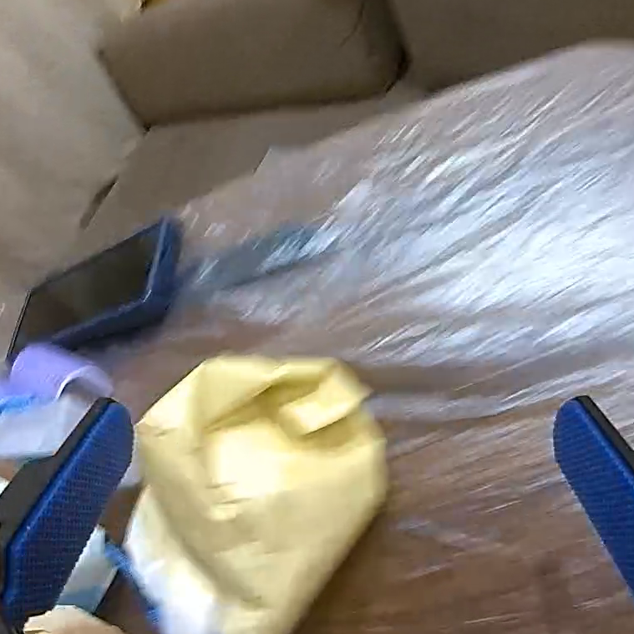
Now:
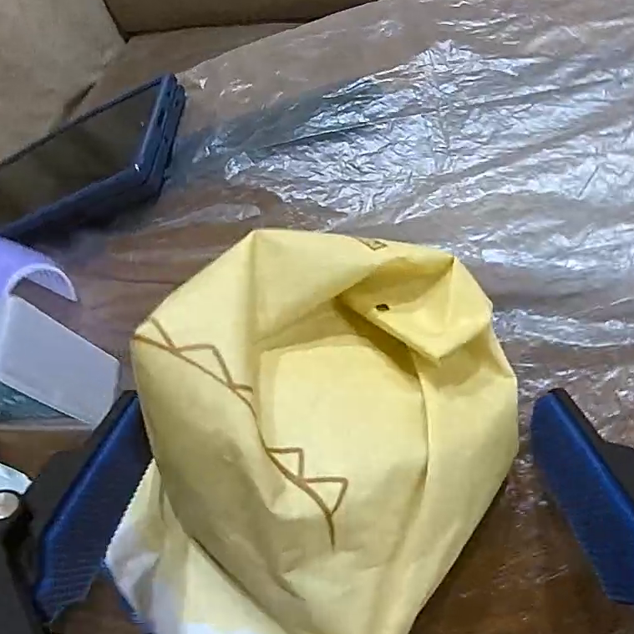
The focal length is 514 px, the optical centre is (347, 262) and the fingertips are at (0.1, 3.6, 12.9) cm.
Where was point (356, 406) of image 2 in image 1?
[262, 458]
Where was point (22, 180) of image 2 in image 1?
[62, 297]
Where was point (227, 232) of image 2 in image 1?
[212, 343]
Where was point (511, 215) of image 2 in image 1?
[402, 321]
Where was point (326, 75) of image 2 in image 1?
[280, 215]
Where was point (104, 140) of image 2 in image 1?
[120, 274]
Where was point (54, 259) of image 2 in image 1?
[94, 362]
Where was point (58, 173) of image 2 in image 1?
[89, 296]
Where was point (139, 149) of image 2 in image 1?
[148, 279]
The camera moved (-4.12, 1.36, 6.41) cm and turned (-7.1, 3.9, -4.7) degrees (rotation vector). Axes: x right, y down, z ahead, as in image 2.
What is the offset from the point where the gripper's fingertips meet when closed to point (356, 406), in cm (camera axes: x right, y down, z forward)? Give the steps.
Match in image 1: (262, 458)
Lens distortion: large, but it has little effect on this depth
Without the rotation = (262, 458) rotated by (7.1, -3.9, 4.7) degrees = (217, 382)
Shift in x = 217 - 356 = -139 px
Pixels from centre = 217 - 347 = -130 px
Depth = (focal length * move right - pixels from centre * move ahead) / shift = (514 * (-4.12) - (-130) * 6.41) / (-139) = (-2117.68 - (-833.3)) / (-139) = -1284.38 / (-139) = 9.2 cm
Right of the camera = (x - centre x) * depth / focal length = (356 - 347) * 9.2 / 514 = 0.2 cm
Down from the camera = (y - centre y) * depth / focal length = (406 - 262) * 9.2 / 514 = 2.6 cm
Offset = (right, down, depth) - fingertips = (0.2, 2.6, 9.2) - (0.1, 3.6, 12.9) = (0.1, -1.0, -3.7) cm
Would the fingertips close on that exact spot? no
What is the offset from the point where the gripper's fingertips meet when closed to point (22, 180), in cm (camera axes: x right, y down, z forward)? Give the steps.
Match in image 1: (62, 297)
Lens distortion: too large to triangulate
Estimated depth ≈ 22.6 cm
Right of the camera ≈ -16.9 cm
Down from the camera ≈ -4.3 cm
Offset = (right, down, depth) - fingertips = (-16.9, -4.3, 22.6) - (0.1, 3.6, 12.9) = (-17.0, -7.9, 9.7) cm
Would the fingertips close on that exact spot? no
